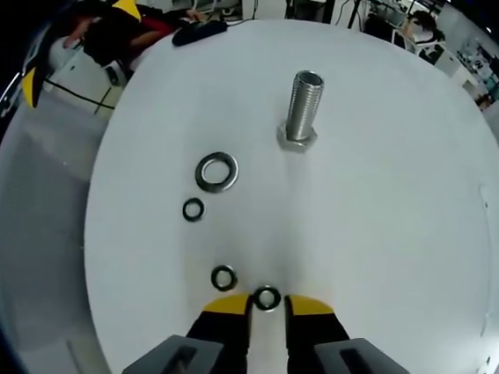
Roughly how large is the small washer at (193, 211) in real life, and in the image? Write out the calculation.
Actual size ≈ 1.9 cm
Opposite edges: (193, 197), (193, 222)
Size in pixels = 222 - 197 = 25 px
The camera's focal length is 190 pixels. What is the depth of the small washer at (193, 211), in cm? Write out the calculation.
Depth = focal length · actual size / size in pixels = 190 · 1.9 / 25 = 14.4 cm
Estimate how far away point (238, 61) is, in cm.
18.4
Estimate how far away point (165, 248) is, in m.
0.129
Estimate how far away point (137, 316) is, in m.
0.115
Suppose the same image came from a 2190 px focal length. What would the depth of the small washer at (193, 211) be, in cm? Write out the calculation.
Depth = focal length · actual size / size in pixels = 2190 · 1.9 / 25 = 166.4 cm
